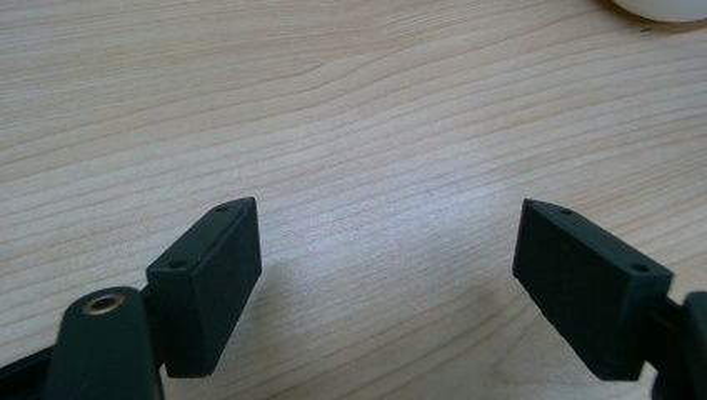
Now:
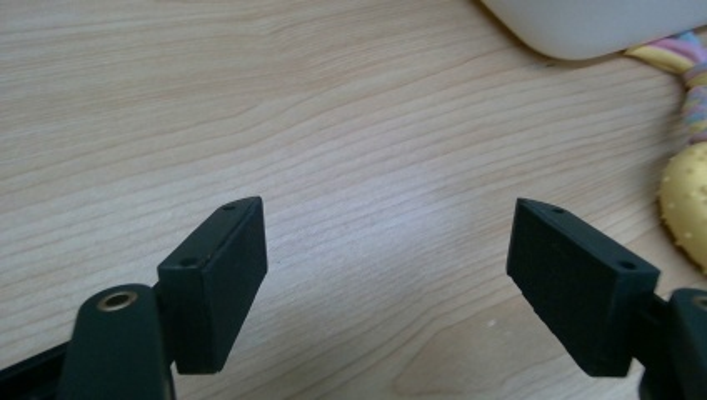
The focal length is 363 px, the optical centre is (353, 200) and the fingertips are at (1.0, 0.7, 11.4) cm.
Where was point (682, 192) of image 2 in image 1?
out of view
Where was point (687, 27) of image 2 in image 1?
out of view
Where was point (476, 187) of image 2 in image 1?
[572, 157]
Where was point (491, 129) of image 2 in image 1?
[583, 95]
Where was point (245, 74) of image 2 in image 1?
[310, 31]
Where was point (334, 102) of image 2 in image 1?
[408, 63]
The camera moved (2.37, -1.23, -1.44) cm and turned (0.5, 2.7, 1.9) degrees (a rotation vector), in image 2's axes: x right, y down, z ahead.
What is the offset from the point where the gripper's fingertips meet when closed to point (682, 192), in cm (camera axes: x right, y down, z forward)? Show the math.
Match in image 1: out of view, so can't triangulate
Depth: about 13.8 cm
Right of the camera = (x - centre x) * depth / focal length = (682 - 353) * 13.8 / 363 = 12.5 cm
Down from the camera = (y - centre y) * depth / focal length = (192 - 200) * 13.8 / 363 = -0.3 cm
From the fingertips = (right, down, depth) - fingertips = (12.5, -0.3, 13.8) - (1.0, 0.7, 11.4) = (11.5, -1.0, 2.4) cm
Is that point where the fingertips would close? no
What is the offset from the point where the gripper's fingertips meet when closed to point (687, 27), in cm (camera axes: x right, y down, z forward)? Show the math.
Match in image 1: out of view, so can't triangulate
Depth: about 19.7 cm
Right of the camera = (x - centre x) * depth / focal length = (687 - 353) * 19.7 / 363 = 18.1 cm
Down from the camera = (y - centre y) * depth / focal length = (27 - 200) * 19.7 / 363 = -9.4 cm
From the fingertips = (right, down, depth) - fingertips = (18.1, -9.4, 19.7) - (1.0, 0.7, 11.4) = (17.1, -10.1, 8.3) cm
Is that point where the fingertips would close? no
